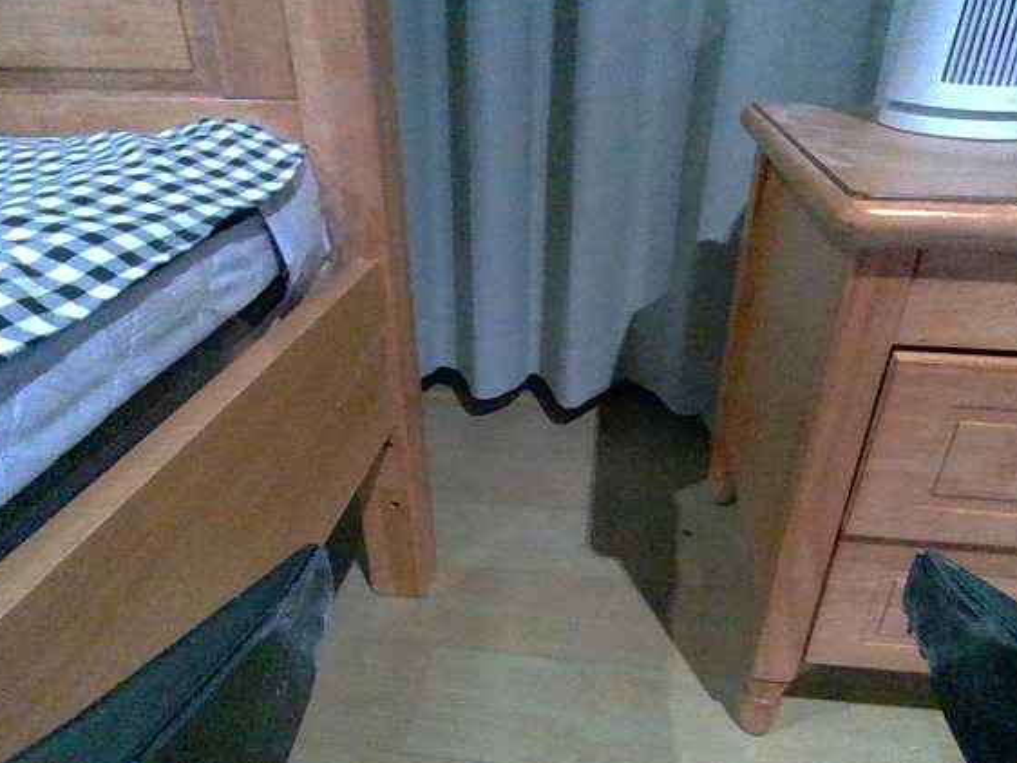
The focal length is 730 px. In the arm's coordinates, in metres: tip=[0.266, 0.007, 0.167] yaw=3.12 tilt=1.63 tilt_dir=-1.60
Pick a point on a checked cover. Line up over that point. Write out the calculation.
Checked cover: pixel (98, 208)
Where the gripper would land: below the image
Gap right in the image ≈ -0.233 m
Gap up in the image ≈ 0.289 m
Image right, in the arm's axes = (cos(yaw), sin(yaw)) = (cos(3.12), sin(3.12)) = (-1.000, 0.022)
Image up, in the arm's axes = (-sin(yaw), cos(yaw)) = (-0.022, -1.000)
Move = gap right · image right + gap up · image up = -0.233 · (-1.000, 0.022) + 0.289 · (-0.022, -1.000) = (0.227, -0.294) m
New position = tip + move = (0.266, 0.007) + (0.227, -0.294) = (0.493, -0.287) m
Distance to move = √(0.227² + (-0.294)²) = 0.371 m
Already lined up (within 0.02 m)? 0.371 ≥ 0.02, so no
